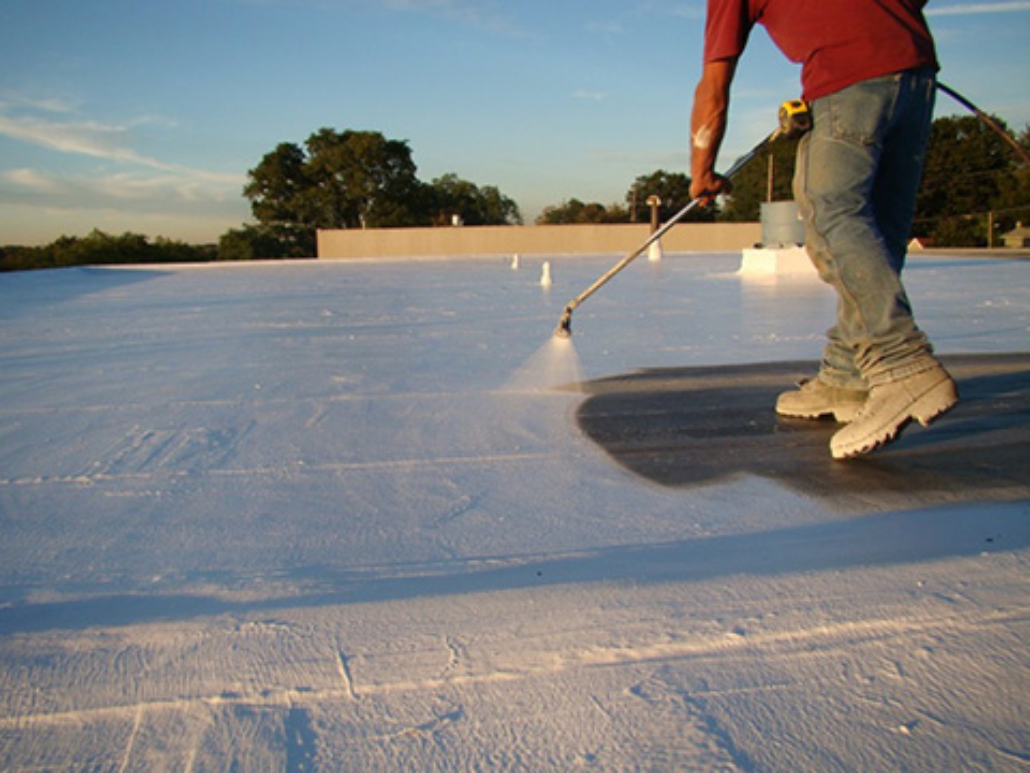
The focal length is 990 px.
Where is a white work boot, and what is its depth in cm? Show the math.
Position in the image: (895, 411)
Endpoints: (831, 451), (951, 378)
Apparent size = sqrt((951 - 831)**2 + (451 - 378)**2) = 140 px
Real size ~ 31.9 cm
Depth = focal length * real size / apparent size = 990 * 31.9 / 140 = 225.6 cm
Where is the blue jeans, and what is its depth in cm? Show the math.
Position in the image: (867, 222)
Endpoints: (865, 387), (867, 80)
Apparent size = sqrt((867 - 865)**2 + (387 - 80)**2) = 307 px
Real size ~ 73.5 cm
Depth = focal length * real size / apparent size = 990 * 73.5 / 307 = 237.0 cm
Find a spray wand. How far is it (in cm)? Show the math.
Position in the image: (786, 129)
Endpoints: (554, 329), (805, 106)
Apparent size = sqrt((805 - 554)**2 + (329 - 106)**2) = 336 px
Real size ~ 82.8 cm
Depth = focal length * real size / apparent size = 990 * 82.8 / 336 = 244.0 cm
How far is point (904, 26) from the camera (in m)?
2.365
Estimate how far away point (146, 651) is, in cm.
156.8
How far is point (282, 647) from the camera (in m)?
1.571
